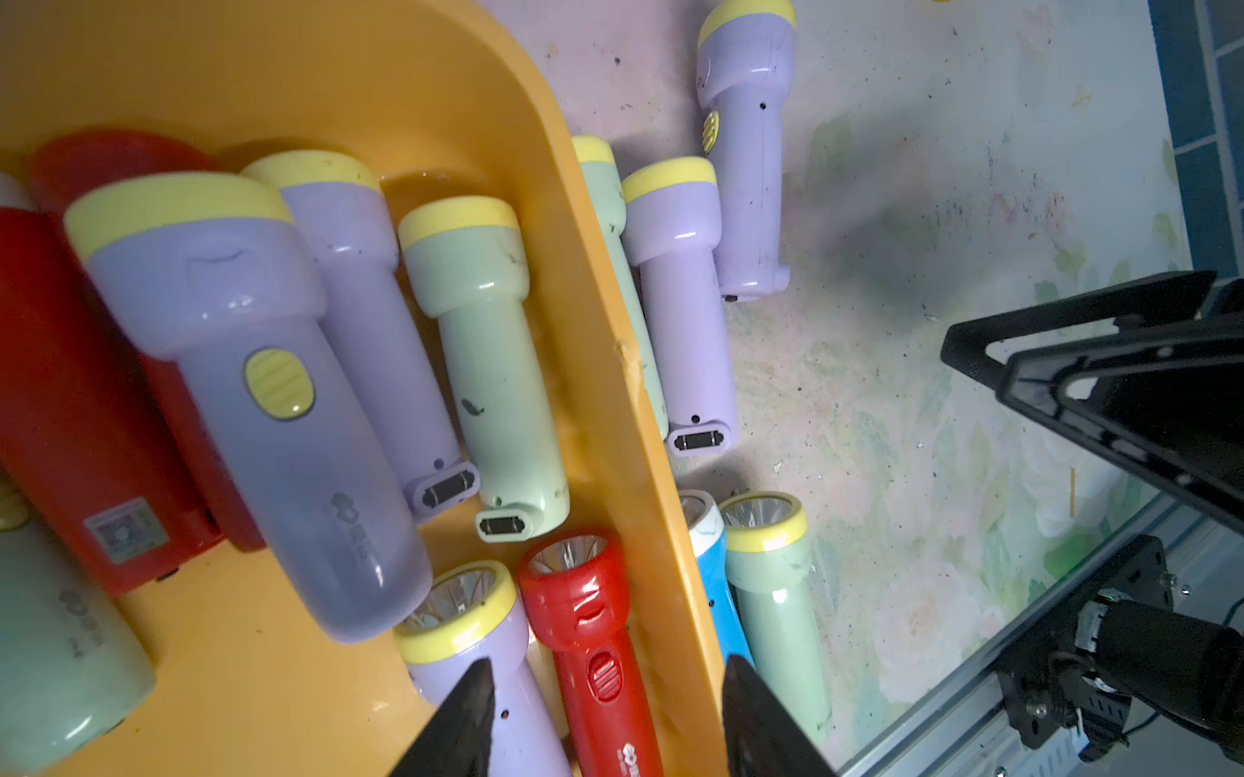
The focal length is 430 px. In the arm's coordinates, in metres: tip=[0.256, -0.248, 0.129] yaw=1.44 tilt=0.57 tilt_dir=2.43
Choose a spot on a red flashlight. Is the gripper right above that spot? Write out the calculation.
Red flashlight: pixel (572, 575)
Going straight down, the gripper lands at: (528, 534)
Gap right in the picture ≈ 0.011 m
Gap up in the picture ≈ -0.007 m
Picture right, in the arm's axes = (cos(yaw), sin(yaw)) = (cos(1.44), sin(1.44)) = (0.130, 0.991)
Picture up, in the arm's axes = (-sin(yaw), cos(yaw)) = (-0.991, 0.130)
Move = gap right * picture right + gap up * picture up = 0.011 * (0.130, 0.991) + (-0.007) * (-0.991, 0.130) = (0.008, 0.010) m
Target = tip + move = (0.256, -0.248) + (0.008, 0.010) = (0.264, -0.238) m
Length of the move = sqrt(0.008^2 + 0.010^2) = 0.013 m
Lined up (within 0.02 m)? 0.013 < 0.02, so yes
